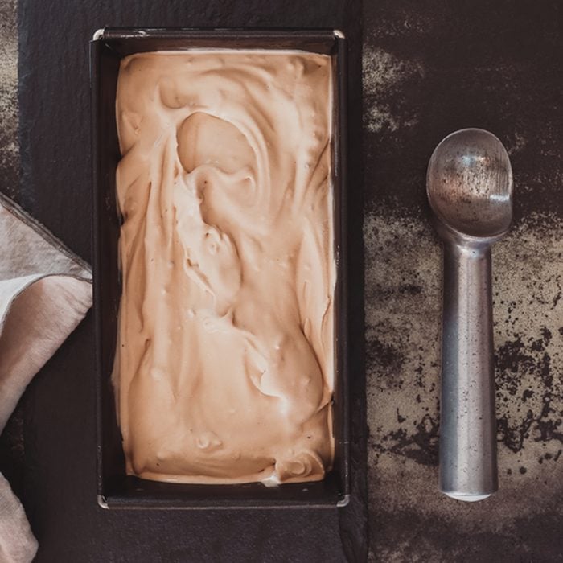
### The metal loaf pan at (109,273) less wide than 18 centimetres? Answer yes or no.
yes

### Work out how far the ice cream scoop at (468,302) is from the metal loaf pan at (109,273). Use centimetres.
about 18.1 centimetres

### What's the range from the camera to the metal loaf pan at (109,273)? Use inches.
about 19.1 inches

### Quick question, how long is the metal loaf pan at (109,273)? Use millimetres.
about 224 millimetres

